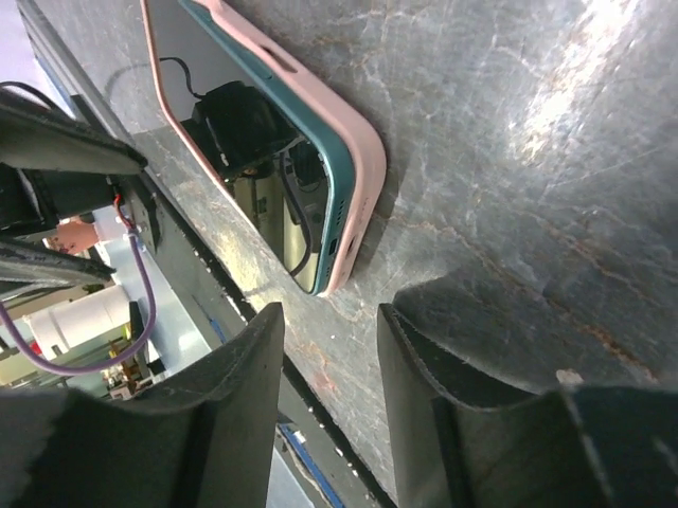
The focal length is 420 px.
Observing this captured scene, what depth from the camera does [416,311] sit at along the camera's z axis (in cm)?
13.9

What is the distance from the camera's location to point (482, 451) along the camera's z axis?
2.04 inches

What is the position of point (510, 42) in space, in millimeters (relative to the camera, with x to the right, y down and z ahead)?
(35, -43, 82)

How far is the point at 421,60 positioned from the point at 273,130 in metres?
0.052

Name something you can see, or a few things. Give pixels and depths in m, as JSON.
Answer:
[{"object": "pink case", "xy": [366, 159], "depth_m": 0.116}]

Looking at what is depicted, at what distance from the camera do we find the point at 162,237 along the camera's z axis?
14.90 inches

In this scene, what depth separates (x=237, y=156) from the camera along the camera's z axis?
0.531 ft

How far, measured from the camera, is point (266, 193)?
154 millimetres

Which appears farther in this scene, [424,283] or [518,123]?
[424,283]

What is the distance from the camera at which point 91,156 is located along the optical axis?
0.139 m

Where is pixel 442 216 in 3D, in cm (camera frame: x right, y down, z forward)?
(2.9, -1.1, 11.4)

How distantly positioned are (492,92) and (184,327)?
440mm

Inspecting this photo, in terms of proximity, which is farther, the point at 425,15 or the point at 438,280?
the point at 438,280

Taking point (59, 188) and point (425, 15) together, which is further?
point (59, 188)

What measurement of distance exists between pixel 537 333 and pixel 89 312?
2.755 ft

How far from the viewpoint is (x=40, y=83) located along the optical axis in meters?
0.607

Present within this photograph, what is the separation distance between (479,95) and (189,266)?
0.298m

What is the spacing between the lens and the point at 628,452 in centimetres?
3.2
